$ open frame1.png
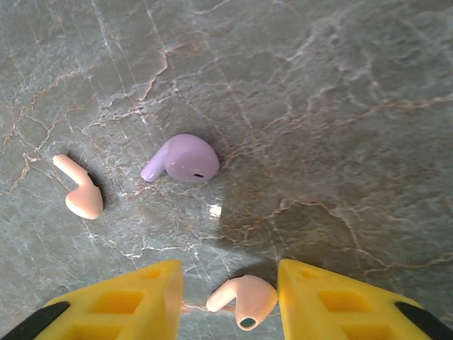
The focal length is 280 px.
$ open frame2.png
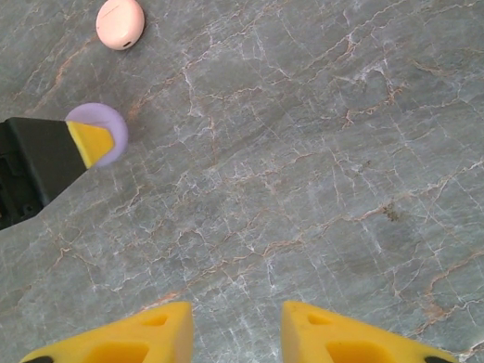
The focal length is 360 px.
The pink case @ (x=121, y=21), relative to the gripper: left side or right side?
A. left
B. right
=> A.
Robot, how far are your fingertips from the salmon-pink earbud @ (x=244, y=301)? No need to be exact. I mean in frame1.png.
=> 0.01 m.
